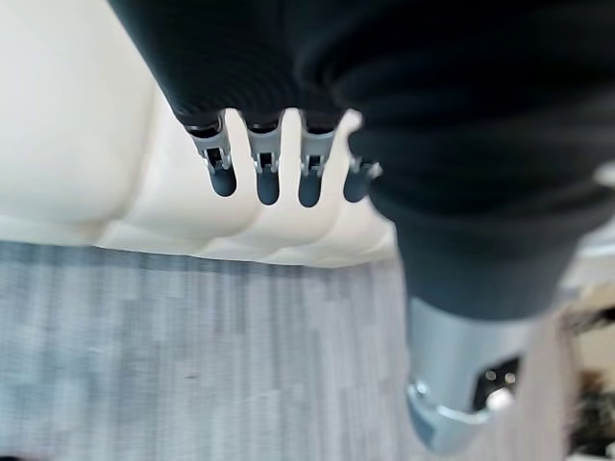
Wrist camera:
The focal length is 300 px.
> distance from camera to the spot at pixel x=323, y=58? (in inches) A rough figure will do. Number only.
2
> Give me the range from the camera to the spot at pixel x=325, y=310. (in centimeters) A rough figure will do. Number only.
103
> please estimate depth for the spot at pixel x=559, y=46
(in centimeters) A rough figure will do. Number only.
3
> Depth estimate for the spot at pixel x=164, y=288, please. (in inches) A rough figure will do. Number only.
27
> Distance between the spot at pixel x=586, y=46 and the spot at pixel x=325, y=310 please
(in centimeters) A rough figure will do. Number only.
102
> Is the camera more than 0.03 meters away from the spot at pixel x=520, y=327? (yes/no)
Yes
